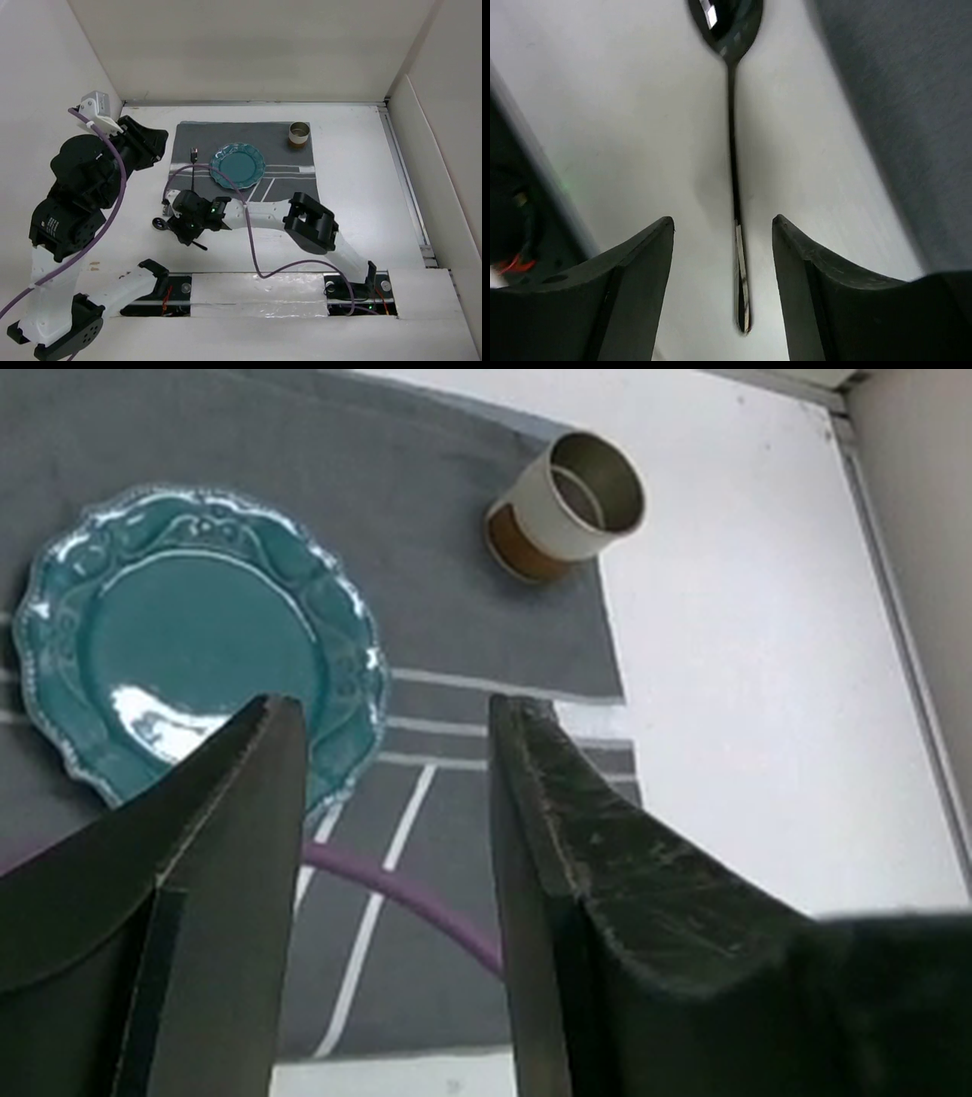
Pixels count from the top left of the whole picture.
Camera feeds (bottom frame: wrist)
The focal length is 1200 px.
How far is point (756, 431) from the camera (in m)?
1.006
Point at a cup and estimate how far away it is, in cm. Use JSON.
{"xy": [563, 511], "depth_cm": 74.2}
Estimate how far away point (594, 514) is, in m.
0.786
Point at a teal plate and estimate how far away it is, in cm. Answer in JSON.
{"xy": [190, 649], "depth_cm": 64.4}
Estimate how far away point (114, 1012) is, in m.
0.071
